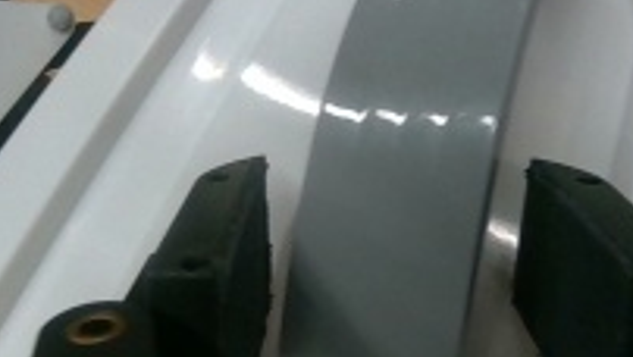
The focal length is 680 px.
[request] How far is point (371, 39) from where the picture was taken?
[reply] Roughly 11 cm.
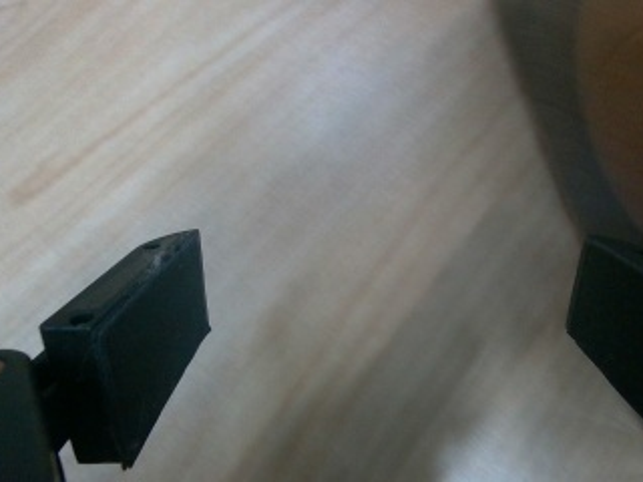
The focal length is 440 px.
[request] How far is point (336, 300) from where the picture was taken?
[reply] Roughly 13 cm.
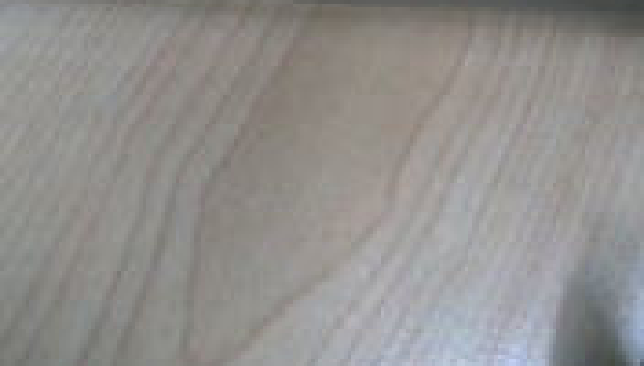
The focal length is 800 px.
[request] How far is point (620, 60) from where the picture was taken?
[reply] Roughly 13 cm.
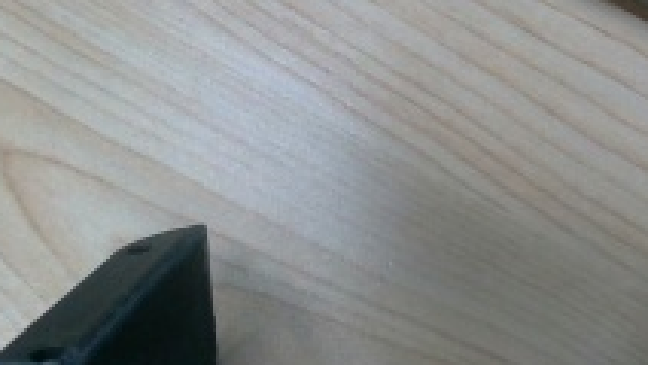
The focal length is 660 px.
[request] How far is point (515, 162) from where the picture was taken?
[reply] Roughly 12 cm.
